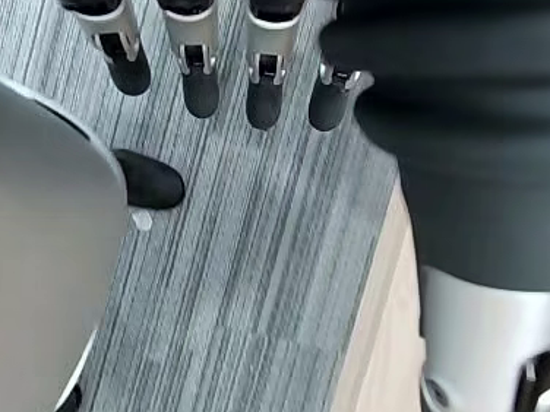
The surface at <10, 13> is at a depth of 538 mm.
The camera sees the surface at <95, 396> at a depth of 568 mm.
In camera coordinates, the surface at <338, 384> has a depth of 651 mm.
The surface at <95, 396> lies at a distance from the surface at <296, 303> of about 296 mm.
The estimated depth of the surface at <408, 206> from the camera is 70 mm.
